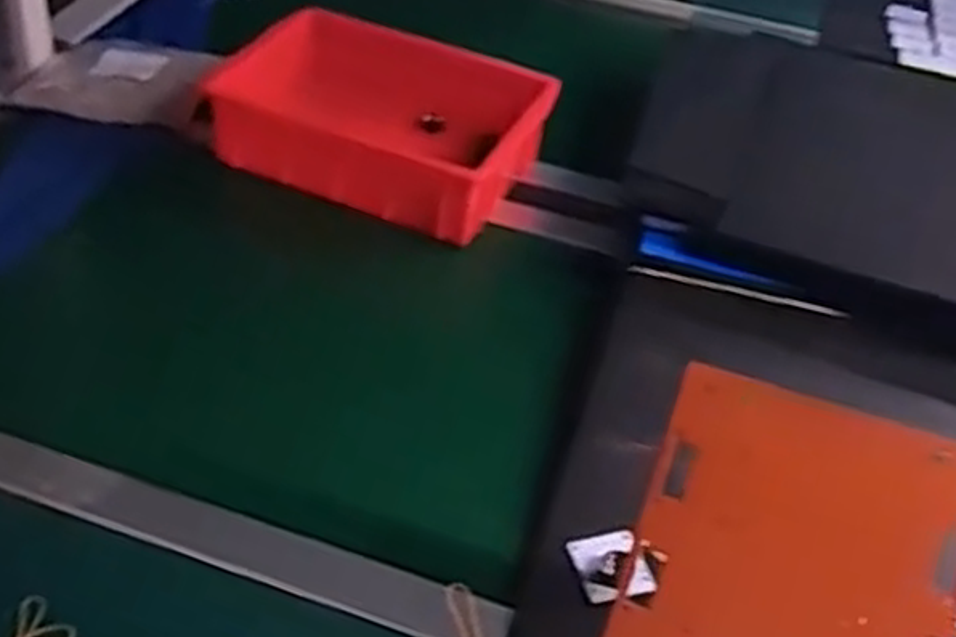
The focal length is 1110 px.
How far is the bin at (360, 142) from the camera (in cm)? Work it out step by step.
Edges: (221, 62), (529, 170)
Actual span ≈ 32.8 cm
Apparent span = √((529 − 221)² + (170 − 62)²) = 326 px
Depth = focal length × actual span ÷ apparent span = 1110 × 32.8 ÷ 326 = 111.7 cm
